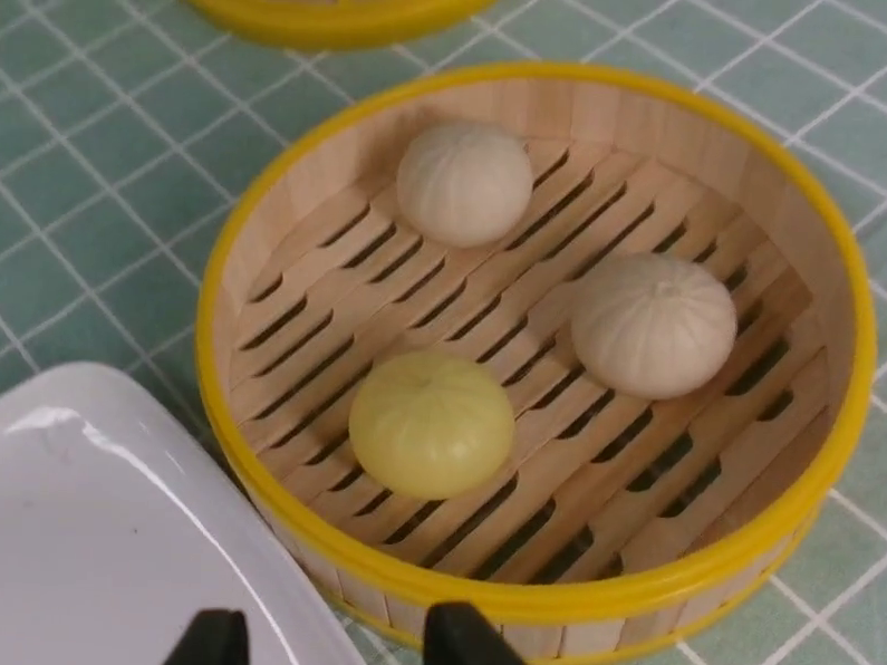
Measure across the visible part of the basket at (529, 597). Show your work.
True size: about 21.6 cm
Edges: (200, 299), (864, 422)
Apparent size = sqrt((864 - 200)^2 + (422 - 299)^2) = 675 px
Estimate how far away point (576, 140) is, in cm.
40.8
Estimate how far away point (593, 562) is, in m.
0.328
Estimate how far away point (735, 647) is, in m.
0.337
